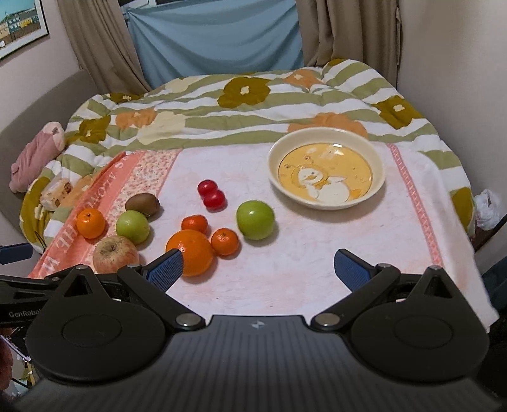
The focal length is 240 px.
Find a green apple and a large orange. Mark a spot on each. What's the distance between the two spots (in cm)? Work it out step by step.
Green apple: pixel (254, 215), depth ≈ 29.6 cm
Large orange: pixel (196, 249), depth ≈ 27.6 cm
Difference across the image ≈ 8.1 cm
Depth difference = 29.6 - 27.6 = 2.0 cm
Distance = sqrt(difference across the image^2 + depth difference^2) = sqrt(8.1^2 + 2.0^2) = 8.3 cm
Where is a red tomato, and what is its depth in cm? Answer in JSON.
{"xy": [206, 186], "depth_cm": 37.6}
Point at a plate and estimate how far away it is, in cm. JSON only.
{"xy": [323, 168], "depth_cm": 39.3}
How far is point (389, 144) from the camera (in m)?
0.420
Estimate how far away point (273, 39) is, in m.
1.281
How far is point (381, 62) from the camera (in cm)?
116.6
